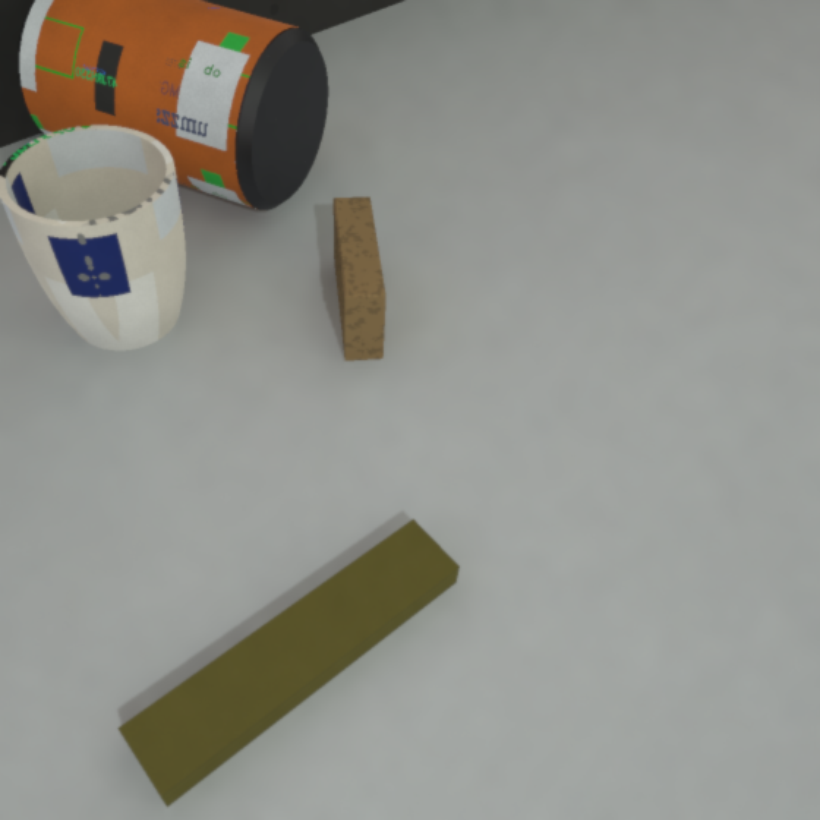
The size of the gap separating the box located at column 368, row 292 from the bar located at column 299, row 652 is 0.077 m.
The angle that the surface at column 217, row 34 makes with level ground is 13 degrees.
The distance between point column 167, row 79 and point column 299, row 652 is 0.221 m.
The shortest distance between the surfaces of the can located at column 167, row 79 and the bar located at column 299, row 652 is 0.158 m.
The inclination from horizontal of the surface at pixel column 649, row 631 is 0 degrees.
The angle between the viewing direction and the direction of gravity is 39 degrees.
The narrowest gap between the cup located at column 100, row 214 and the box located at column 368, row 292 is 0.055 m.
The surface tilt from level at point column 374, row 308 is 90 degrees.
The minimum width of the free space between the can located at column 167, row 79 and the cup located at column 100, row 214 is 0.030 m.
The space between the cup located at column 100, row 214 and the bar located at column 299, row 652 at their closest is 0.119 m.
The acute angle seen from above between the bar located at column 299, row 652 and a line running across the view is 41 degrees.
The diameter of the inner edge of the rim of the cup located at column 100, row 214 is 0.051 m.
